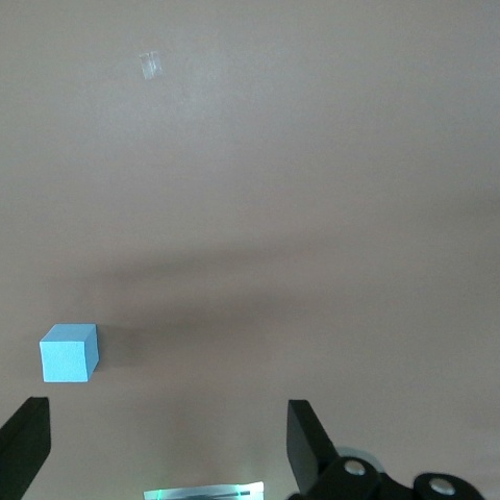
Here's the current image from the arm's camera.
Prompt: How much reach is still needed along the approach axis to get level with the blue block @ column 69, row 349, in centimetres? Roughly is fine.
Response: 35 centimetres

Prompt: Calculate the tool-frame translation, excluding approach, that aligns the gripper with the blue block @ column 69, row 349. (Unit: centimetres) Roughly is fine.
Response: left by 16 centimetres and down by 9 centimetres

